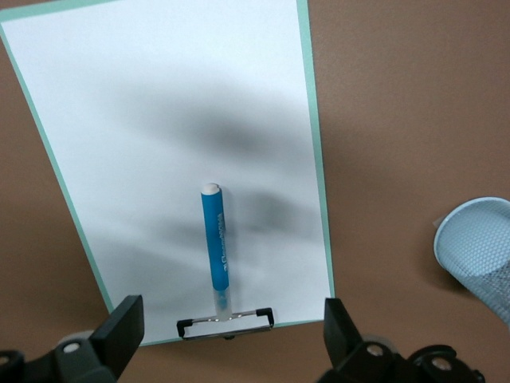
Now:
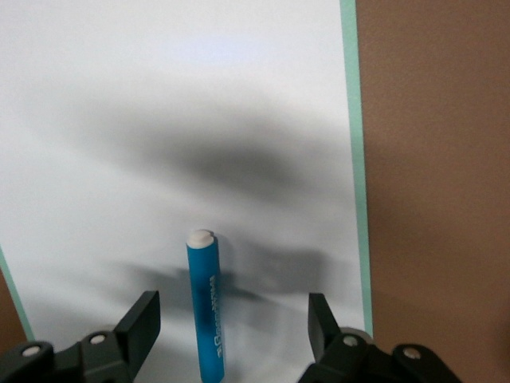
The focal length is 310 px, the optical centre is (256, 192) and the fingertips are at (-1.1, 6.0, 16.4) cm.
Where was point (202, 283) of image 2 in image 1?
[212, 220]
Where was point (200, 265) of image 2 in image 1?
[210, 207]
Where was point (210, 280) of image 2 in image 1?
[218, 216]
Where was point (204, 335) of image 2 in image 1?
[214, 256]
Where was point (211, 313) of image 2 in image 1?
[219, 240]
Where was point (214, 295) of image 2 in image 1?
[221, 227]
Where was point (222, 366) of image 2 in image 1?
[227, 277]
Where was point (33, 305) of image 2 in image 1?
[96, 241]
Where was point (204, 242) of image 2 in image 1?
[213, 191]
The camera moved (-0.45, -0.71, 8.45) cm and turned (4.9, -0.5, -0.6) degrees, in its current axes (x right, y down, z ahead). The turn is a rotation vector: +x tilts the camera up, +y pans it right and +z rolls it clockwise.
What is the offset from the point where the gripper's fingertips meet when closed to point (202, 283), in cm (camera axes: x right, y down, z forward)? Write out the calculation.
Same point in image 1: (212, 220)
Lens distortion: small
With the camera's turn undone = (212, 220) rotated by (-4.9, 0.5, 0.6) degrees = (214, 246)
Parallax in y = 246 − 283 = -37 px
Pixels from centre = 246 − 192 = 54 px
Depth = (focal length × move down − pixels from centre × move ahead) ÷ parallax = (310 × (-0.71) − 54 × 8.45) ÷ (-37) = (-220.1 − 456.3) ÷ (-37) = -676.4 ÷ (-37) = 18.3 cm
Right of the camera = (x − centre x) × depth ÷ focal length = (202 − 256) × 18.3 ÷ 310 = -3.2 cm
Down from the camera = (y − centre y) × depth ÷ focal length = (283 − 192) × 18.3 ÷ 310 = 5.4 cm
Offset = (right, down, depth) − fingertips = (-3.2, 5.4, 18.3) − (-1.1, 6.0, 16.4) = (-2.1, -0.6, 1.9) cm
Between the fingers? no
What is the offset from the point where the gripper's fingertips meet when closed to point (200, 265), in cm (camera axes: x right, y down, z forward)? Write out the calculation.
Same point in image 1: (210, 207)
Lens distortion: small
With the camera's turn undone = (210, 207) rotated by (-4.9, 0.5, 0.6) degrees = (212, 233)
Parallax in y = 233 − 265 = -32 px
Pixels from centre = 233 − 192 = 41 px
Depth = (focal length × move down − pixels from centre × move ahead) ÷ parallax = (310 × (-0.71) − 41 × 8.45) ÷ (-32) = (-220.1 − 346.45) ÷ (-32) = -566.55 ÷ (-32) = 17.7 cm
Right of the camera = (x − centre x) × depth ÷ focal length = (200 − 256) × 17.7 ÷ 310 = -3.2 cm
Down from the camera = (y − centre y) × depth ÷ focal length = (265 − 192) × 17.7 ÷ 310 = 4.2 cm
Offset = (right, down, depth) − fingertips = (-3.2, 4.2, 17.7) − (-1.1, 6.0, 16.4) = (-2.1, -1.8, 1.3) cm
Between the fingers? no
